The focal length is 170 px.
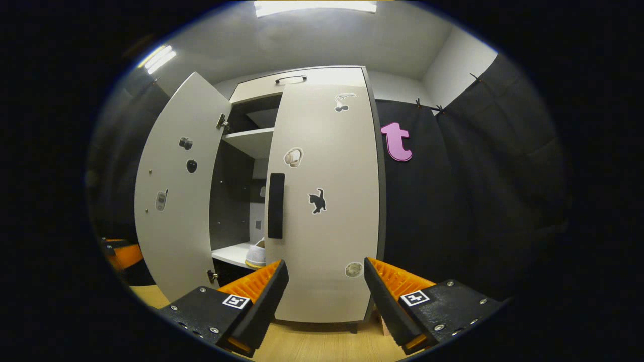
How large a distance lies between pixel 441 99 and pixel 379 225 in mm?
1700

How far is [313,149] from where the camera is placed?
0.370m

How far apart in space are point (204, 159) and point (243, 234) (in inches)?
15.96

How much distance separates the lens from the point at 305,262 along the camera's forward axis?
32.0 centimetres

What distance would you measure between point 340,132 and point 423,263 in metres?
0.834

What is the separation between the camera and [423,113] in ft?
2.690

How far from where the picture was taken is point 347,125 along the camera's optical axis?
1.231 feet

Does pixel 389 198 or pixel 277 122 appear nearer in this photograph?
pixel 277 122

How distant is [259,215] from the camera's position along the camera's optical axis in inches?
26.54

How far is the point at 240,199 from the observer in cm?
61.2

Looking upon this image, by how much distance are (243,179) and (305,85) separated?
48.7 centimetres

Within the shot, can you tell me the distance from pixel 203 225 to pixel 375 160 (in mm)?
531

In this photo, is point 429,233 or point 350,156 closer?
point 350,156

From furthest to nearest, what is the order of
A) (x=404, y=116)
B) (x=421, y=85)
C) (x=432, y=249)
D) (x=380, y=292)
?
(x=421, y=85) > (x=404, y=116) > (x=432, y=249) > (x=380, y=292)

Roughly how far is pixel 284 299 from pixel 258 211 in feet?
1.518

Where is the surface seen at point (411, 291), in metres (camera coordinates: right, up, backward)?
(0.062, -0.084, -0.075)

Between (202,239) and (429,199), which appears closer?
(202,239)

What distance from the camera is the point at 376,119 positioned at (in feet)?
1.222

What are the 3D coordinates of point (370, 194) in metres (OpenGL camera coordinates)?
(0.103, -0.024, -0.336)

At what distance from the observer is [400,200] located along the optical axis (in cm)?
74.8

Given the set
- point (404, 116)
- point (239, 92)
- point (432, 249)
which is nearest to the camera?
point (239, 92)

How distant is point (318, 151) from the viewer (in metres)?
0.368

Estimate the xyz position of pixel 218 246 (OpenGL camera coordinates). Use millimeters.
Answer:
(-375, -253, -452)
